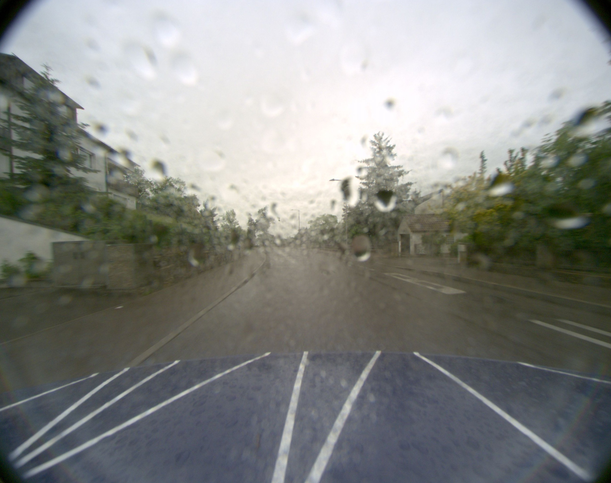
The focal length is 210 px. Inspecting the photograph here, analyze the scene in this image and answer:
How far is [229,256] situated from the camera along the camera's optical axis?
16.7m

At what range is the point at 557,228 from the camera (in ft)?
22.8

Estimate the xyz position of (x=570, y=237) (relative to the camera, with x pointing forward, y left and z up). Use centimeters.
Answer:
(665, -817, 20)

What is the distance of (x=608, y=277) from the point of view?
601cm

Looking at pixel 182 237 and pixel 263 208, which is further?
pixel 263 208

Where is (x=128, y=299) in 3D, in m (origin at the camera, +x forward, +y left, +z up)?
(5.97, 4.96, -1.54)

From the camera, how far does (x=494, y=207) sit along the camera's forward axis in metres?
9.09

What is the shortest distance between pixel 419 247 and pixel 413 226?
2087mm

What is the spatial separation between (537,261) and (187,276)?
13.4m

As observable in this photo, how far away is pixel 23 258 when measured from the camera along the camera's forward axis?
620 centimetres

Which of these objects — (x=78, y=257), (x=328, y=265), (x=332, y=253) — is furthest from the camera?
(x=332, y=253)

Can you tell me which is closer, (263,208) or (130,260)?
(130,260)

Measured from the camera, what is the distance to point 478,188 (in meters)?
9.75

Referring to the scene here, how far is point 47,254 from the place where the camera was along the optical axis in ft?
21.2

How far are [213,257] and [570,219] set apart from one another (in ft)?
50.3

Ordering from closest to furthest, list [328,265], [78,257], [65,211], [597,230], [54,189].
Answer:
[78,257] → [597,230] → [65,211] → [54,189] → [328,265]

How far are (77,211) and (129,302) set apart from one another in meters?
5.18

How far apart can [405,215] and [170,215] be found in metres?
23.7

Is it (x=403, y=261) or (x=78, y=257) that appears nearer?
(x=78, y=257)

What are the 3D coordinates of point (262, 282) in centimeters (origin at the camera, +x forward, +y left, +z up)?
(936, 193, -168)

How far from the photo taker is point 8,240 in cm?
603

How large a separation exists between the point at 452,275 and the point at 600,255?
3.65 m

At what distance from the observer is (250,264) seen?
53.8 ft
